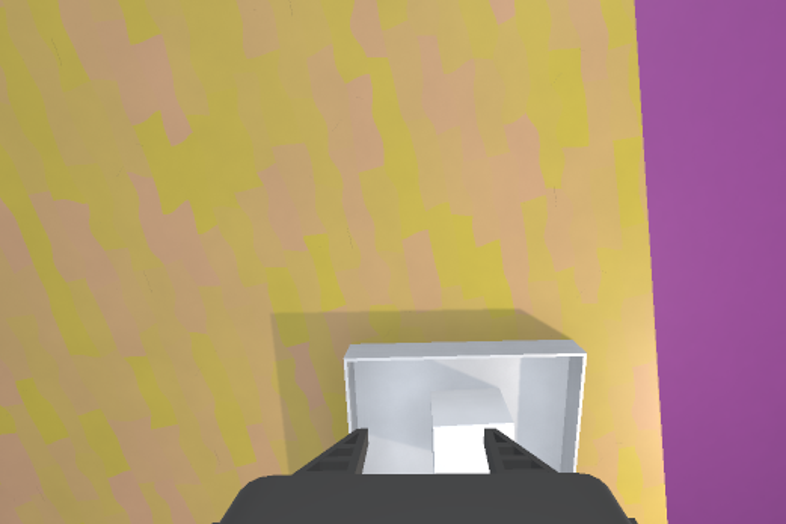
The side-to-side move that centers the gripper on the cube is 0.027 m right.
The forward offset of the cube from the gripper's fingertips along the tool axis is 0.129 m.
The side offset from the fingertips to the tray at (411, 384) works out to 0.013 m left.
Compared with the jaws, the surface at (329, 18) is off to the left.
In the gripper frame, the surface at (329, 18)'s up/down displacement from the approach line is 0.202 m up.
